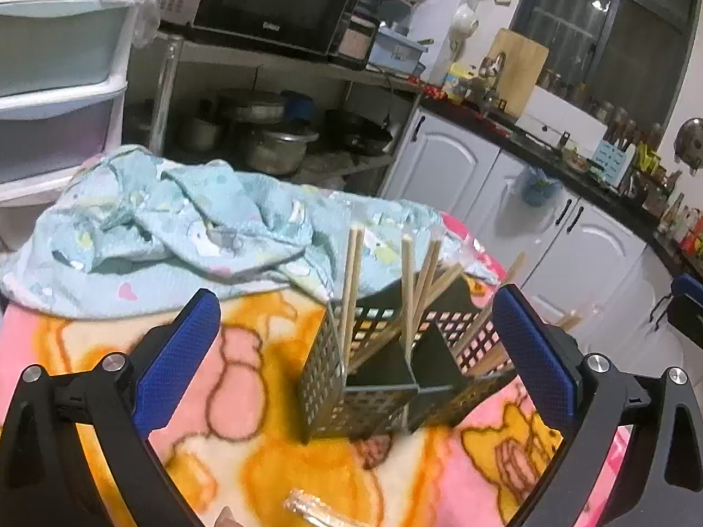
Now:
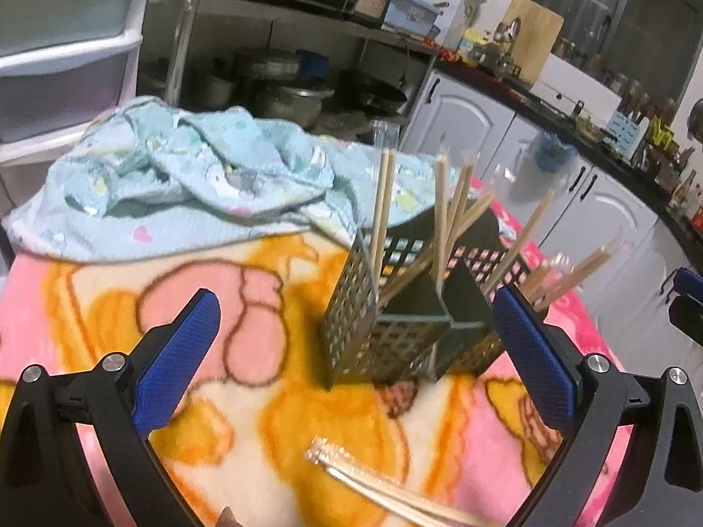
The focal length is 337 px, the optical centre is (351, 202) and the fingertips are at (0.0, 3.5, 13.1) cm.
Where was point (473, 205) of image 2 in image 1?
[442, 275]
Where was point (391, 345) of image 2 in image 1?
[369, 401]
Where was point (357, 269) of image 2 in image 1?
[332, 329]
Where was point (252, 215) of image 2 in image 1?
[232, 274]
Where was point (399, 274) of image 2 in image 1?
[372, 338]
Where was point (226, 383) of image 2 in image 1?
[208, 437]
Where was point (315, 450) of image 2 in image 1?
[292, 500]
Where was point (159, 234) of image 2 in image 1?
[143, 292]
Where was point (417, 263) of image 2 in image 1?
[388, 330]
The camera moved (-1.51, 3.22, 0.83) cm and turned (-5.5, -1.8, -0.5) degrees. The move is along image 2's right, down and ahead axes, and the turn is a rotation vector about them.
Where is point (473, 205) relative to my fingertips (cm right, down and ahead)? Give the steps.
In image 1: (442, 275)
Lens distortion: too large to triangulate
Depth: about 24.8 cm
Right of the camera: about 9.4 cm
Down from the camera: about 0.2 cm
Offset = (right, down, depth) - fingertips = (9.4, 0.2, 24.8) - (0.0, 3.5, 13.1) = (9.4, -3.3, 11.7) cm
If I closed now, would that point be between the fingertips? no
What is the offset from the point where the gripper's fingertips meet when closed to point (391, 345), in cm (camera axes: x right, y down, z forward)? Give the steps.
In image 1: (369, 401)
Lens distortion: too large to triangulate
Depth: about 22.8 cm
Right of the camera: about 3.0 cm
Down from the camera: about 10.4 cm
Offset = (right, down, depth) - fingertips = (3.0, 10.4, 22.8) - (0.0, 3.5, 13.1) = (3.0, 6.9, 9.7) cm
If I closed now, would that point be between the fingertips? no
